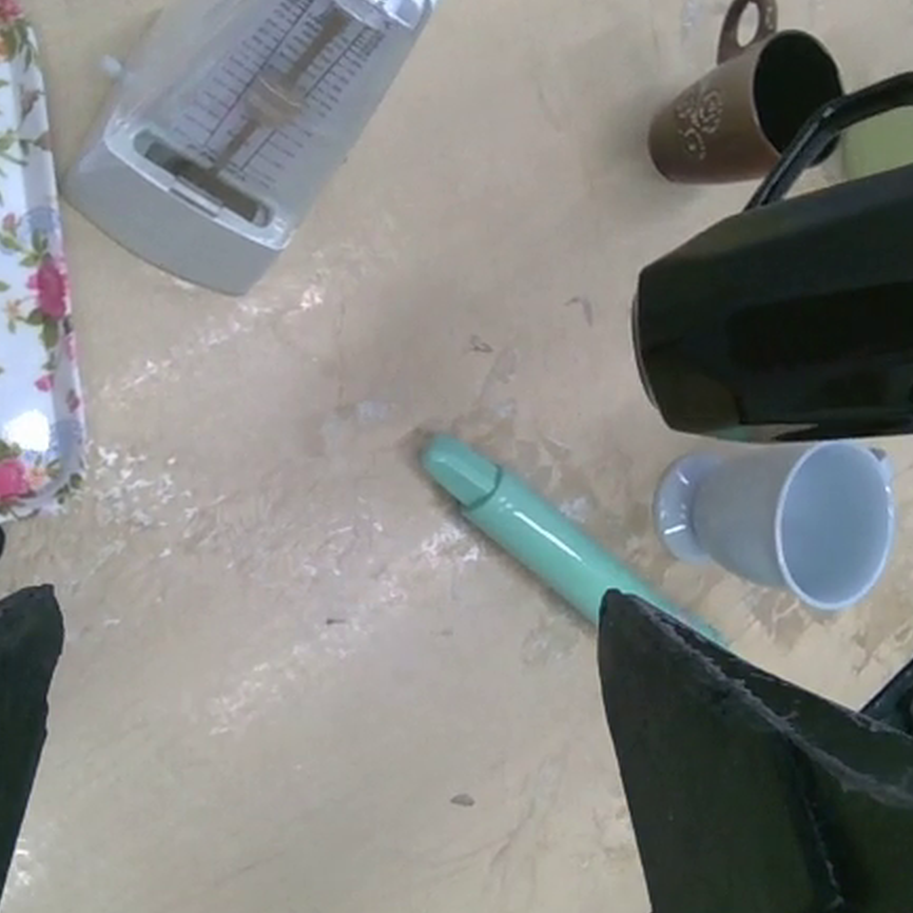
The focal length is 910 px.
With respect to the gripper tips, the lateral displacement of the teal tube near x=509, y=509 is 7 centimeters to the right.
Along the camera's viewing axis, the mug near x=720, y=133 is 45 centimeters out.
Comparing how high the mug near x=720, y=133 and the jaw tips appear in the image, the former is higher.
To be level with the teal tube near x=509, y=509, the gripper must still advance 20 centimeters.
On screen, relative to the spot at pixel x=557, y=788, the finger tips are higher.
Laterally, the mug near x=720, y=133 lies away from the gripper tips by 18 centimeters to the right.
